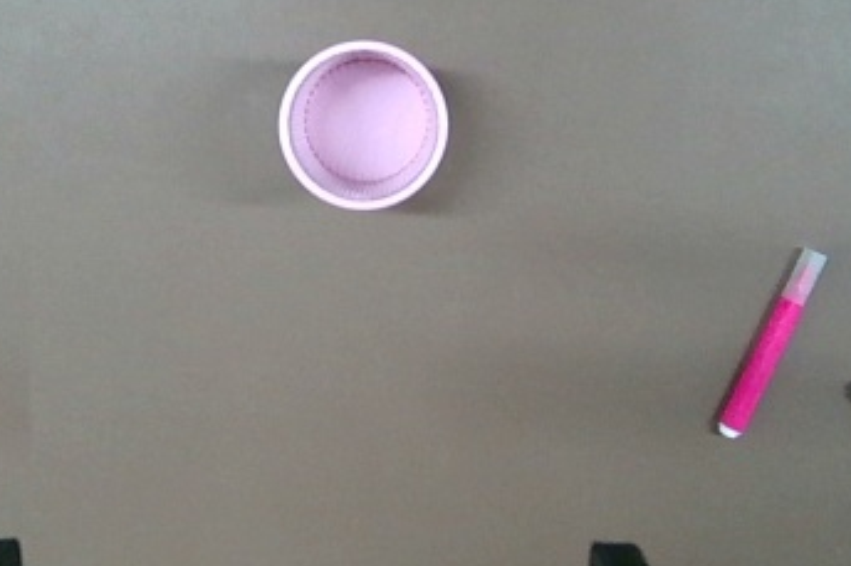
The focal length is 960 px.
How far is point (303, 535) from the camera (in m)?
0.654
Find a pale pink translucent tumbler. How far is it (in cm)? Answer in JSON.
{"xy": [362, 129], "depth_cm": 60.3}
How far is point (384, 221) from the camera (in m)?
0.620
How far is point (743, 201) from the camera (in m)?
0.614
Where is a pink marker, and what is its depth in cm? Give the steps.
Pixel: (785, 317)
Edge pixels: (725, 435), (817, 252)
Size in pixels = √((817 − 725)² + (435 − 252)²) = 205 px
Real size ≈ 13.3 cm
Depth = focal length × real size / size in pixels = 960 × 13.3 / 205 = 62.3 cm
